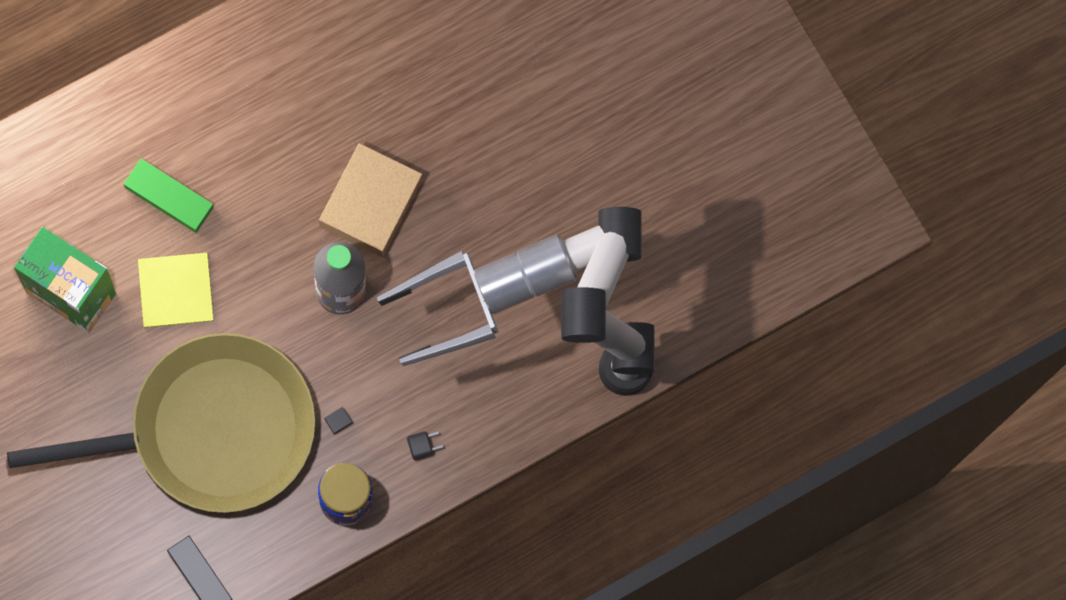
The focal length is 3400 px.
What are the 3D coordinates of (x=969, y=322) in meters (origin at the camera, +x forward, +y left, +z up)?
(5.445, -0.700, -0.035)

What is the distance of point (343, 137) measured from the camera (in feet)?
15.157

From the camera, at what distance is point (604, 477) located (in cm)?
536.7

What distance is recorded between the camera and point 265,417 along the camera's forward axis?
4.533 meters

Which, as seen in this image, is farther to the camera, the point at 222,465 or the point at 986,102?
the point at 986,102

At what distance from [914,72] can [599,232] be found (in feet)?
4.527

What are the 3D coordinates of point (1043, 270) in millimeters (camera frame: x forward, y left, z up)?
(5467, -822, 48)

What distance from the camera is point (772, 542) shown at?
452.2 cm

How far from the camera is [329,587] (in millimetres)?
5313

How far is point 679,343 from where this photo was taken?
4583 mm

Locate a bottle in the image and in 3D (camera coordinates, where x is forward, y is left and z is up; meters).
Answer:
(340, 277), at (4.403, 0.250, 0.029)

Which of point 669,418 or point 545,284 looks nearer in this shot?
point 545,284

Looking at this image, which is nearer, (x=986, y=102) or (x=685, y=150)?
(x=685, y=150)

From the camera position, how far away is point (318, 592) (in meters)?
5.310

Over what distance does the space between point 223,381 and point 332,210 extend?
0.890 ft

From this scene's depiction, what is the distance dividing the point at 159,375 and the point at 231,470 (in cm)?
15.9

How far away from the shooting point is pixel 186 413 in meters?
4.529

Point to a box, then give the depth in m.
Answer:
(65, 279), 4.398 m

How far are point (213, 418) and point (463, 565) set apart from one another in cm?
89.8
